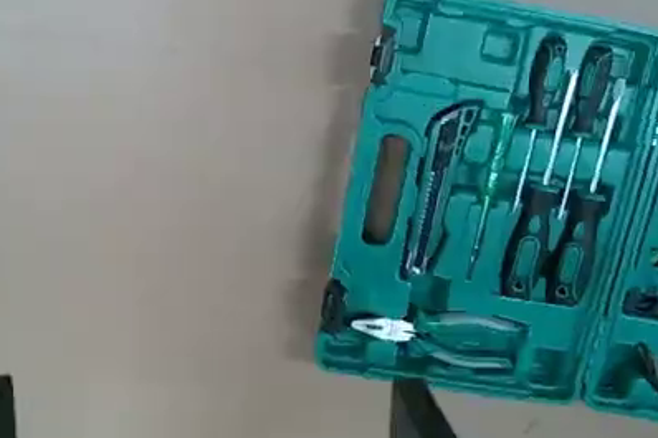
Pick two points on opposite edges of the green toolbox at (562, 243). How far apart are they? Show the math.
Actual span ≈ 35.4 cm
Opposite edges: (539, 399), (597, 20)
Span in pixels = √((597 - 539)² + (399 - 20)²) = 383 px
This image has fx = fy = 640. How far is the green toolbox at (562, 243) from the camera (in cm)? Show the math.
Depth = focal length · actual span / span in pixels = 640 · 35.4 / 383 = 59.2 cm
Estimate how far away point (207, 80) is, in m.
0.584
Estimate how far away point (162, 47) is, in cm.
57.9
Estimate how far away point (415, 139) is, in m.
0.568
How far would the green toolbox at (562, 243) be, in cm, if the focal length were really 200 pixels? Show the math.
Depth = focal length · actual span / span in pixels = 200 · 35.4 / 383 = 18.5 cm
